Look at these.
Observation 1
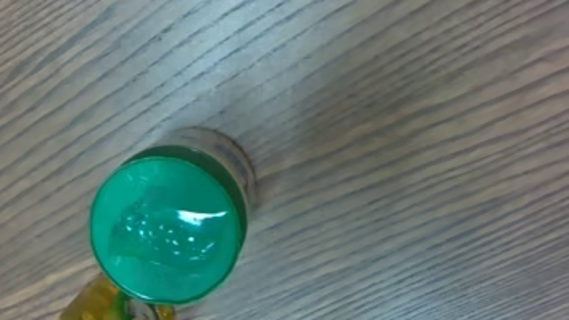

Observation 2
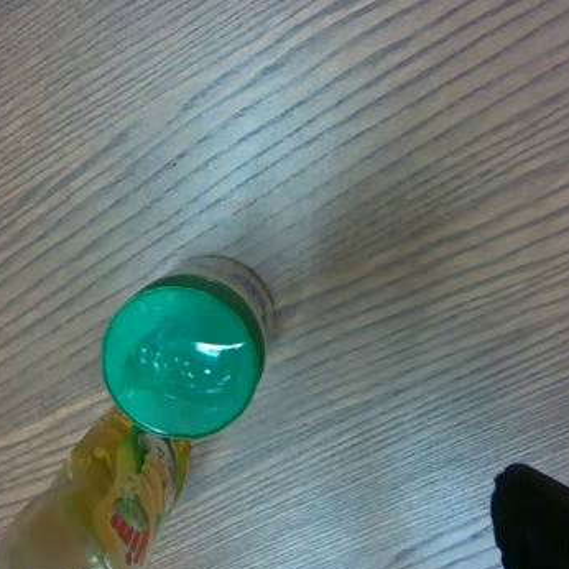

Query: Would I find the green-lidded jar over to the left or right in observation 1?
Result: left
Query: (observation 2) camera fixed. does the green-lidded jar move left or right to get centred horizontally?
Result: right
